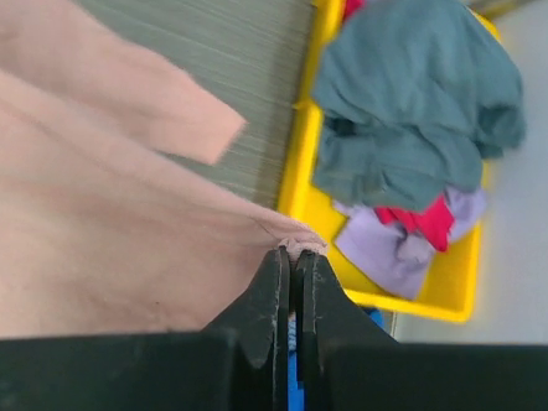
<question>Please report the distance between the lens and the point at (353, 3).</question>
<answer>Approximately 48.3 cm.</answer>
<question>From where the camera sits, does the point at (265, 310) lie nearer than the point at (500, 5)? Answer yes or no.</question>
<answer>Yes.</answer>
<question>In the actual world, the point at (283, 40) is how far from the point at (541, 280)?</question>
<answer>Approximately 36.6 cm.</answer>
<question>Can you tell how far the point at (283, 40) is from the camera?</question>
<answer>Approximately 52.0 cm.</answer>
